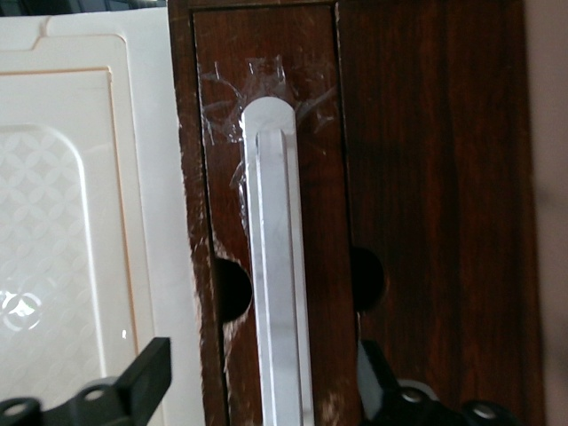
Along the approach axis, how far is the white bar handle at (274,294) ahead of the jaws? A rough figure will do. Roughly 3 centimeters ahead of the tips.
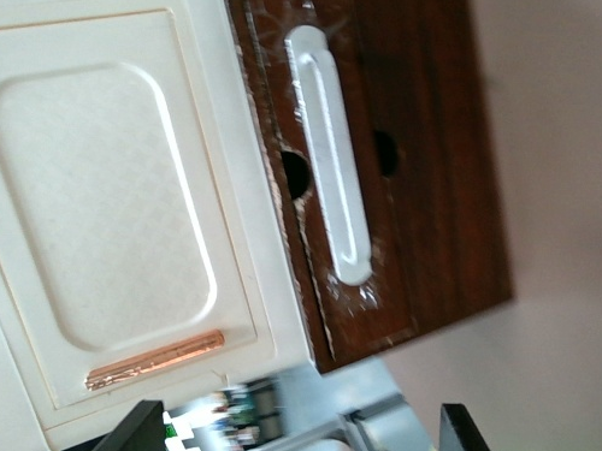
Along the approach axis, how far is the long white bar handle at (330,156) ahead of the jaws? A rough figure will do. Roughly 23 centimeters ahead of the tips.
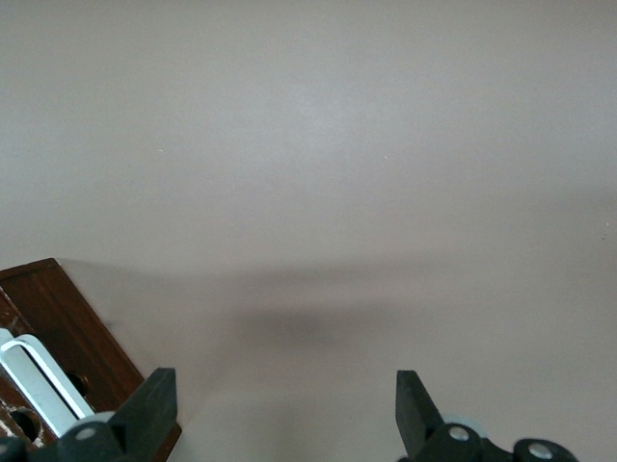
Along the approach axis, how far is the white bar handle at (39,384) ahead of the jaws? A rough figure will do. Roughly 25 centimeters ahead of the tips.
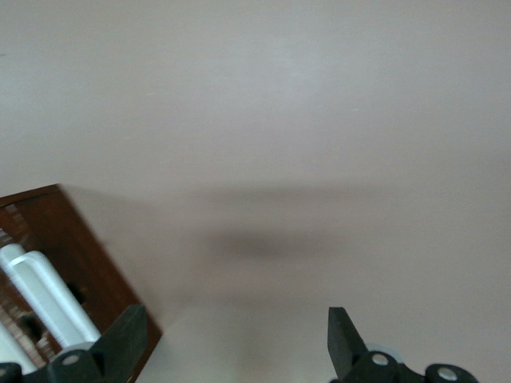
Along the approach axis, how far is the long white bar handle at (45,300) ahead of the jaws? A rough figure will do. Roughly 24 centimeters ahead of the tips.
